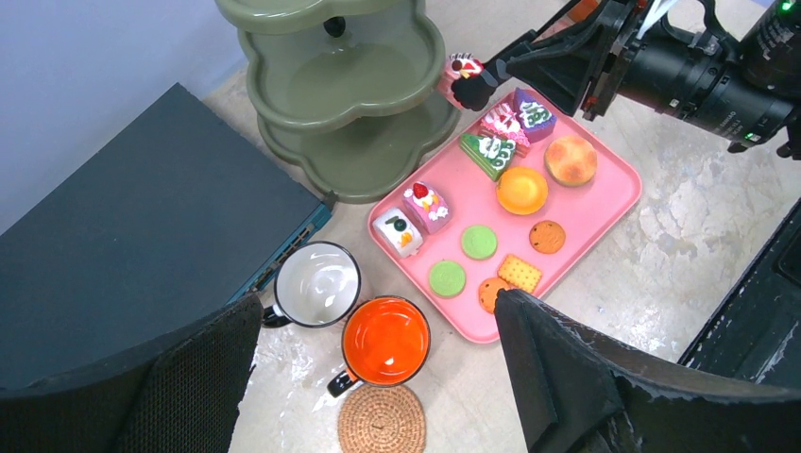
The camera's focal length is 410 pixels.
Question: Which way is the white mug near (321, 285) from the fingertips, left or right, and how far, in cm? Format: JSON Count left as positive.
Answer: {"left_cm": 8.0}

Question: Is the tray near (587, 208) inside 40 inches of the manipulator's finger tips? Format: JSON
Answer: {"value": true}

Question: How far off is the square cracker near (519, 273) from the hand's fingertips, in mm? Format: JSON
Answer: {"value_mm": 368}

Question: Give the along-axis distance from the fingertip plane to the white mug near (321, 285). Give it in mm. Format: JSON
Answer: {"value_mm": 159}

